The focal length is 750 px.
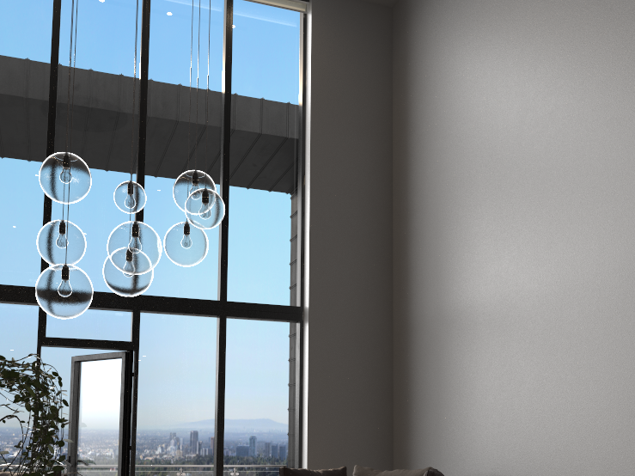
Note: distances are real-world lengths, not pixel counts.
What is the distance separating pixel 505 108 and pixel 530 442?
275 centimetres

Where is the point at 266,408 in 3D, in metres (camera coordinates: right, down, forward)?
(-0.52, 1.74, 7.58)

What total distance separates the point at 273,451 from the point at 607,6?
4878mm

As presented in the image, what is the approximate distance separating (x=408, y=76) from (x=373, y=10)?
1.02 m

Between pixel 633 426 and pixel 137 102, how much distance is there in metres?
5.68

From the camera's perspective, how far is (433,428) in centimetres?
691

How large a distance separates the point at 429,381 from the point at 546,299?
1880 mm

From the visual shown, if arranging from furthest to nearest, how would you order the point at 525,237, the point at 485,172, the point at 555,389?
the point at 485,172
the point at 525,237
the point at 555,389

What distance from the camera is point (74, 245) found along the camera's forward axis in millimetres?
3806

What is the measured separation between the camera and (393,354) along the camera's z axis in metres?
7.93

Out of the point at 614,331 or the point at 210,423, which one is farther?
the point at 210,423

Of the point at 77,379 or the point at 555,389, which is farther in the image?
the point at 77,379

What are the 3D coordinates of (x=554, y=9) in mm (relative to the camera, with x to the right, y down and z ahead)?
(1774, -1683, 6014)

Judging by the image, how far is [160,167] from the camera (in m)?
7.86

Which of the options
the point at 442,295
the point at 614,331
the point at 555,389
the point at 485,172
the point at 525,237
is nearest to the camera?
the point at 614,331

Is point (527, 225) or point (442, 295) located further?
point (442, 295)

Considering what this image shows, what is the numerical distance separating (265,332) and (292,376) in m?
0.54

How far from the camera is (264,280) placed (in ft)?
26.0

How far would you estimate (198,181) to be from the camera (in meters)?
3.80

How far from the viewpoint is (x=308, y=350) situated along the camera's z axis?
25.0 ft

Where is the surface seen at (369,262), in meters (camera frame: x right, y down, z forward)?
(0.55, 0.26, 8.10)

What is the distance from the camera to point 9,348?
6.91 metres

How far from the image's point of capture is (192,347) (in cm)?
749
